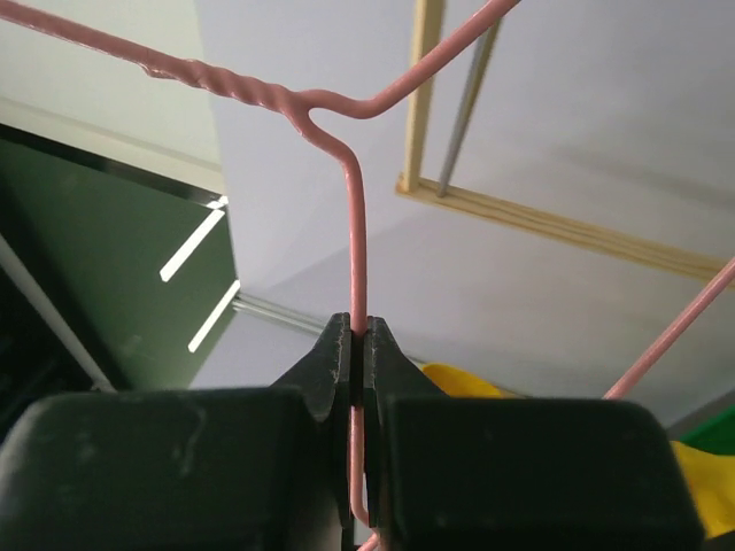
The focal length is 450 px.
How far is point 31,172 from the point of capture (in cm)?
126.9

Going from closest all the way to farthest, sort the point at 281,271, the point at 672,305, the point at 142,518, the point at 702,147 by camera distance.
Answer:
the point at 142,518
the point at 702,147
the point at 672,305
the point at 281,271

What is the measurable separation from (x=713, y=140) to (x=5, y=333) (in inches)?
97.11

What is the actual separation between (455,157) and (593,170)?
0.904 ft

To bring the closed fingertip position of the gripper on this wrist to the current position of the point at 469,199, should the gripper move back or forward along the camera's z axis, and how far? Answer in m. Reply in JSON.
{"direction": "forward", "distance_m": 0.310}

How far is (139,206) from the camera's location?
1202mm

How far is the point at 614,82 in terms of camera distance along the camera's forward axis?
0.476 metres

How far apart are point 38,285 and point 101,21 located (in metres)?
1.449

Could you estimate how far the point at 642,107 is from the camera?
485mm

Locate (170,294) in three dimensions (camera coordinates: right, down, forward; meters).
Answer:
(-0.664, 0.066, 1.497)

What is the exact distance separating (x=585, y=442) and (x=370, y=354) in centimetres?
8.0

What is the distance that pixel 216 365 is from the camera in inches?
36.99

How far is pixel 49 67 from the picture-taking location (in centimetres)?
83.4

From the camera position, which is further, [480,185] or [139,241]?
[139,241]

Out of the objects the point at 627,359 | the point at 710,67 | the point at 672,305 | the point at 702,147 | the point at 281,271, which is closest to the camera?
the point at 710,67

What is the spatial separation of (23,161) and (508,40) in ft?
4.437

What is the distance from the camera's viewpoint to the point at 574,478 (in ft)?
0.100

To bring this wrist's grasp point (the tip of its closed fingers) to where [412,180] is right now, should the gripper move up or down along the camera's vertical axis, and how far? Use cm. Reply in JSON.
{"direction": "up", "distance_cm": 11.0}

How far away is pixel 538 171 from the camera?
0.581 m

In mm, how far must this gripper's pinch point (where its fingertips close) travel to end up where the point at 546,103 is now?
472

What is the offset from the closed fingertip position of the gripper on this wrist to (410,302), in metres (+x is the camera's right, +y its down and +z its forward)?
(0.082, 0.035, 0.710)

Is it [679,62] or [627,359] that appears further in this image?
[627,359]

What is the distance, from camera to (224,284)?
4.386 feet

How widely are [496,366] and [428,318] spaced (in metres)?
0.185

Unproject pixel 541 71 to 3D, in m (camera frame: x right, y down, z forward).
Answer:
(0.190, -0.224, 0.491)

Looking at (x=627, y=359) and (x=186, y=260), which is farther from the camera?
(x=186, y=260)

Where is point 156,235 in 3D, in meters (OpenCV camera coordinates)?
(-0.608, -0.111, 1.280)
